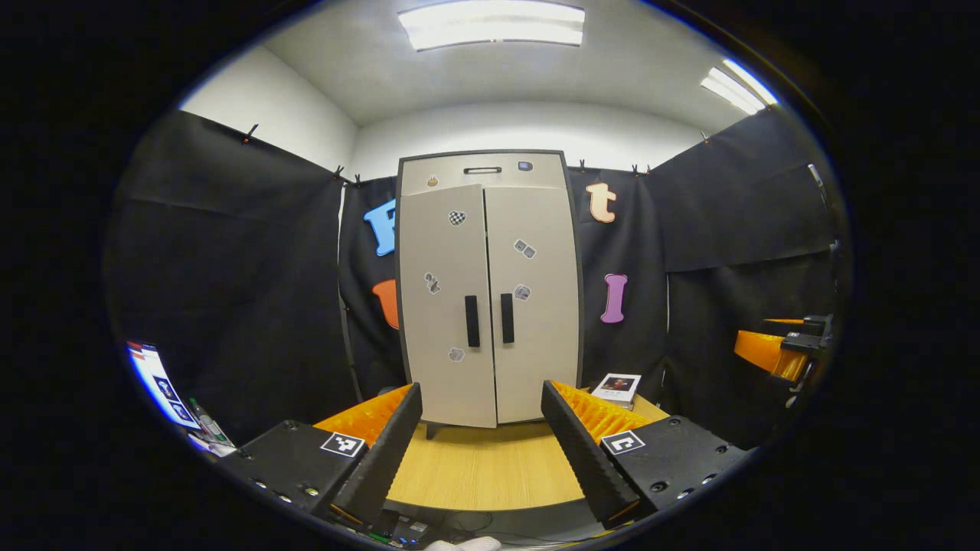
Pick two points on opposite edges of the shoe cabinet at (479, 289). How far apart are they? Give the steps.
True size ≈ 48.8 cm
Endpoints: (399, 293), (580, 285)
Apparent size = √((580 - 399)² + (293 - 285)²) = 181 px
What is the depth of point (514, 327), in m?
0.58
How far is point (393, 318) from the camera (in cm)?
122.1
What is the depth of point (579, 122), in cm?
164.9
